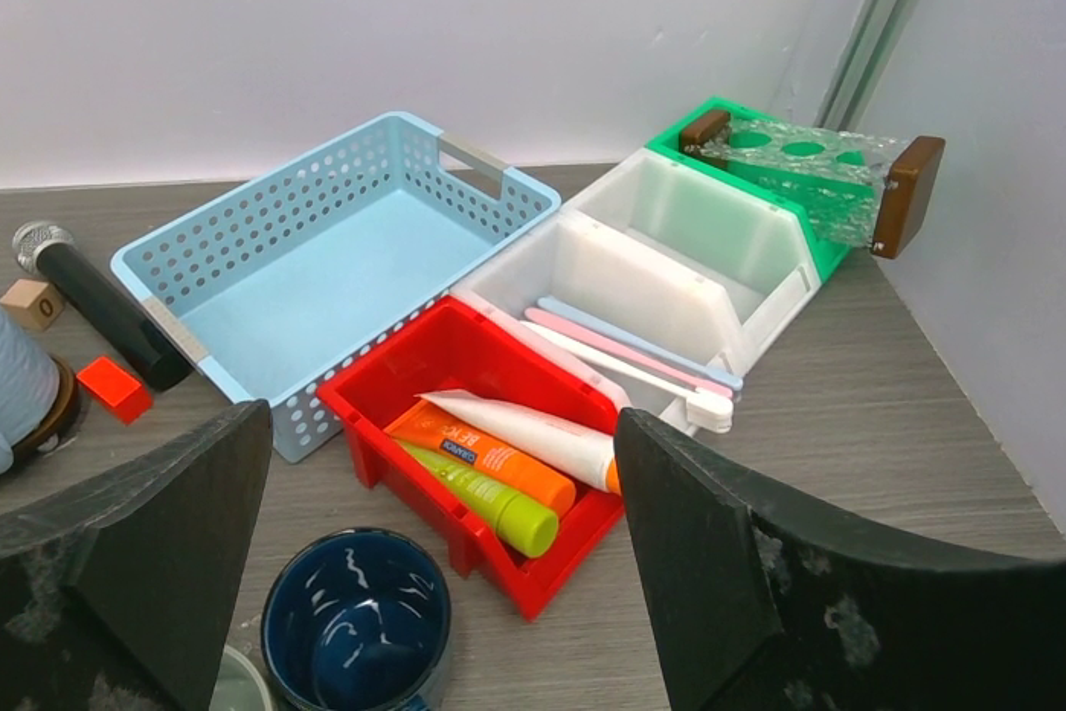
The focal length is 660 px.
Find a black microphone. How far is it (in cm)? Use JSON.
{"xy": [96, 308], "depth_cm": 53.0}
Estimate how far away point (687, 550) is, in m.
0.104
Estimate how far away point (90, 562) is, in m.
0.078
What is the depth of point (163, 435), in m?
0.487
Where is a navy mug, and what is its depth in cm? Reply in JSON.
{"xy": [357, 621], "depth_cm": 35.9}
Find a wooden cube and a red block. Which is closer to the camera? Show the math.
Wooden cube: at (32, 302), depth ≈ 54.4 cm
Red block: at (115, 389), depth ≈ 48.4 cm
Depths: 48.4 < 54.4
Closer: red block
